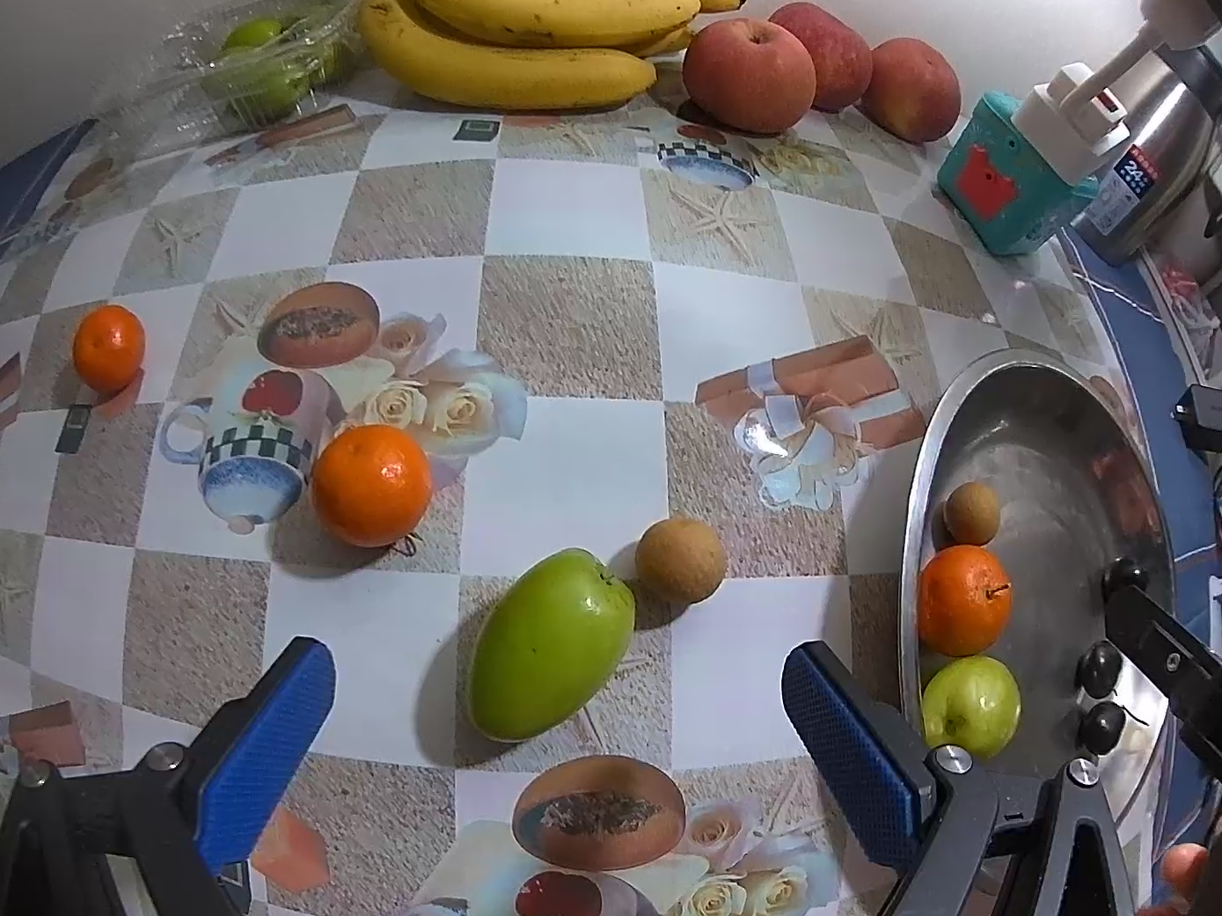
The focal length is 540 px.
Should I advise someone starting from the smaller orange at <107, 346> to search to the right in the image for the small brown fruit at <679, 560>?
yes
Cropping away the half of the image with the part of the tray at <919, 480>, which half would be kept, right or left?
left
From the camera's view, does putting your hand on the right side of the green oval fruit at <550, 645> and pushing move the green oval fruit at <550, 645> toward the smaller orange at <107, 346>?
yes
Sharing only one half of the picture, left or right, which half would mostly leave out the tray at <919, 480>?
left
